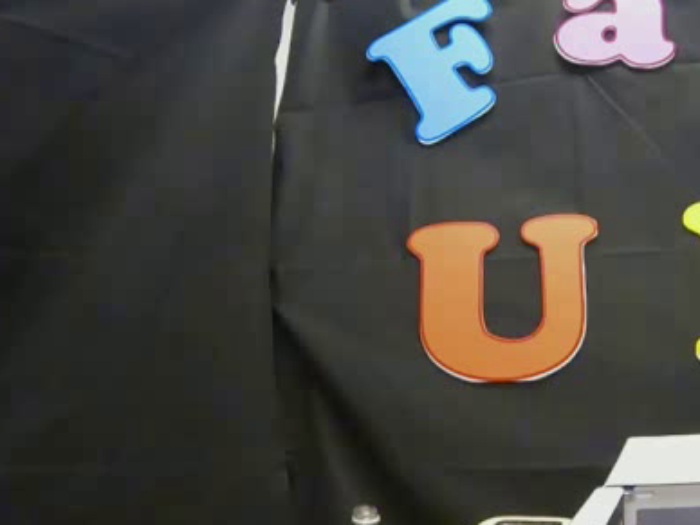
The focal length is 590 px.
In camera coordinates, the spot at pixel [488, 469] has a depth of 31.0 in.
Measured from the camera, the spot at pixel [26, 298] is 27.9 in away.
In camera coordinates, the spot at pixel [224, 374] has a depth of 34.8 in.
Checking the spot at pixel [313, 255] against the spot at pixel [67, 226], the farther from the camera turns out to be the spot at pixel [313, 255].
